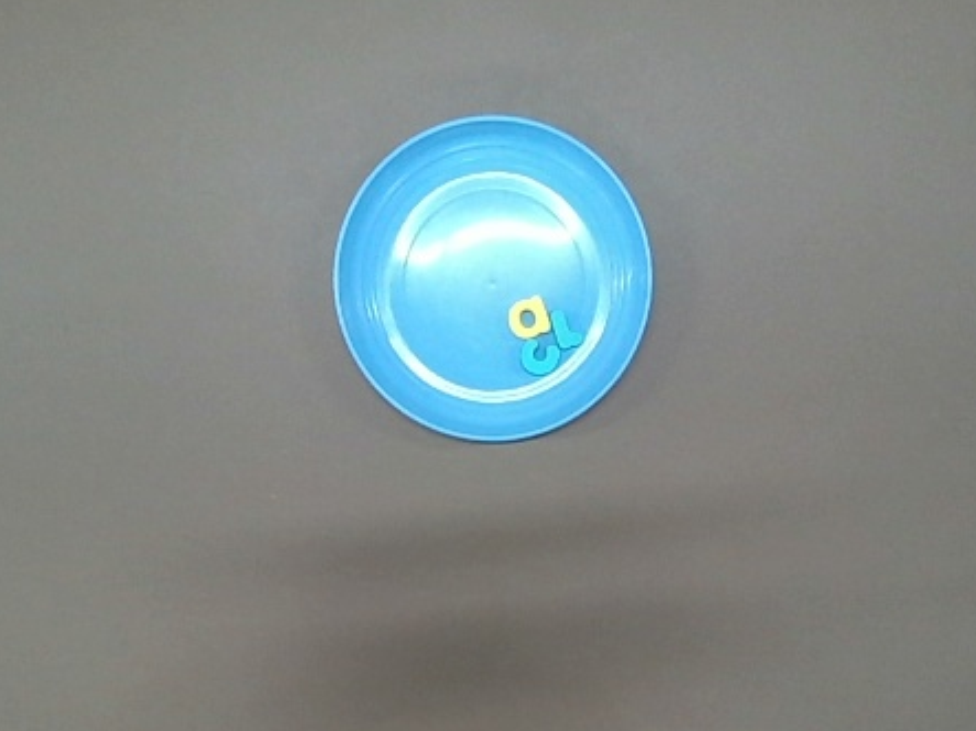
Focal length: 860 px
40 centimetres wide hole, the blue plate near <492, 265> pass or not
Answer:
Yep
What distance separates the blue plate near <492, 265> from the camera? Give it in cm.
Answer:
About 54.7 centimetres
